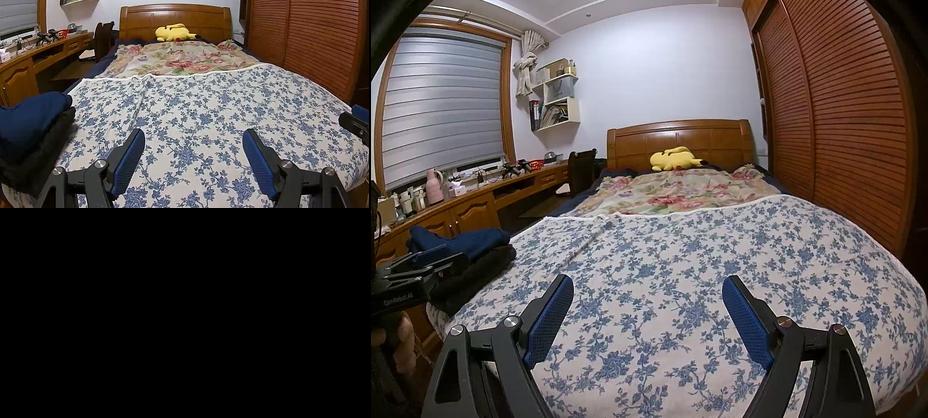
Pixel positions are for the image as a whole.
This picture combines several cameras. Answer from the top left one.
Query: how big is the yellow plush toy @ (174, 33) lengthwise
Measure in m. Format: JSON
Result: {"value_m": 0.39}
Query: Camera-to-blue-flowered white sheet @ (211, 113) range, in m? Format: JSON
Result: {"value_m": 0.59}
